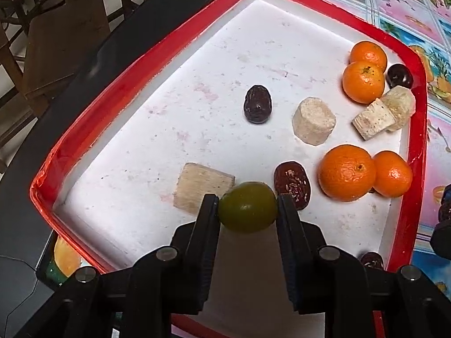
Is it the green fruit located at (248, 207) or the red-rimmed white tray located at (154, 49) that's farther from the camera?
the red-rimmed white tray
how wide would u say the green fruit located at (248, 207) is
about 2.5 centimeters
